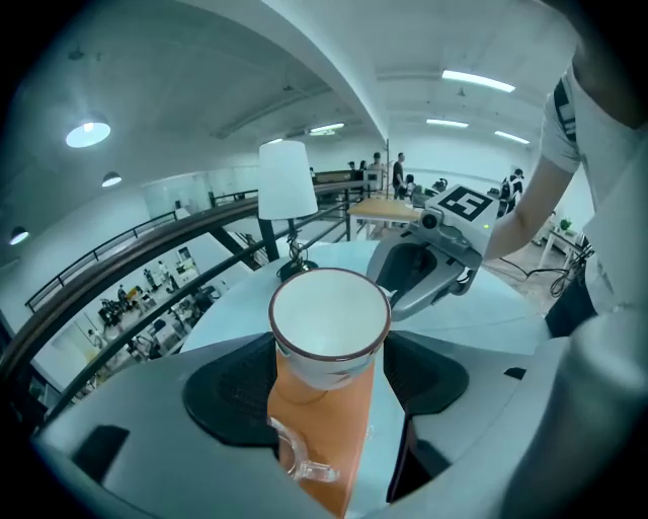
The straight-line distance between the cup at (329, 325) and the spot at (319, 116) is 5.88 m.
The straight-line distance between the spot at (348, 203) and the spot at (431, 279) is 1.74 m.
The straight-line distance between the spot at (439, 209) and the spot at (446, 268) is 0.07 m.
